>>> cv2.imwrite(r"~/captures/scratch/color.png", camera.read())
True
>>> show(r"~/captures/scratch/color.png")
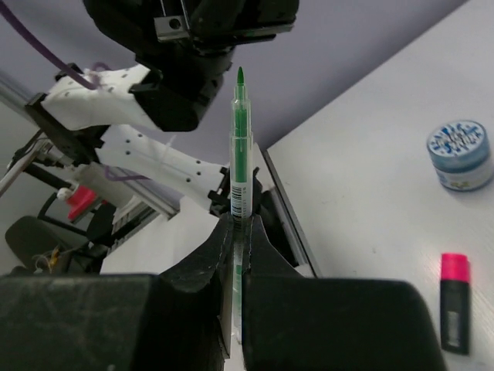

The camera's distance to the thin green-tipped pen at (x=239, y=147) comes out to 118 millimetres.
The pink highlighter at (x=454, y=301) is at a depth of 317 millimetres.
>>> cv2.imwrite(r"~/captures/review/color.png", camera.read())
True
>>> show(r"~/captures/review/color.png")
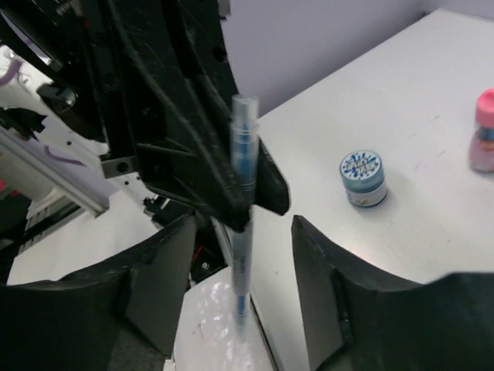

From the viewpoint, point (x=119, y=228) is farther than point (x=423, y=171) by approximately 235 millimetres.
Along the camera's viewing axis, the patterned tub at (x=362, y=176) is 449 millimetres out.
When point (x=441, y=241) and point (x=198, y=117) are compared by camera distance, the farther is point (x=441, y=241).
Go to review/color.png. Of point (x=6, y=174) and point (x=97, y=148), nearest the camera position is point (x=97, y=148).
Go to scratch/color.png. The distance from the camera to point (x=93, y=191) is 1046 millimetres.
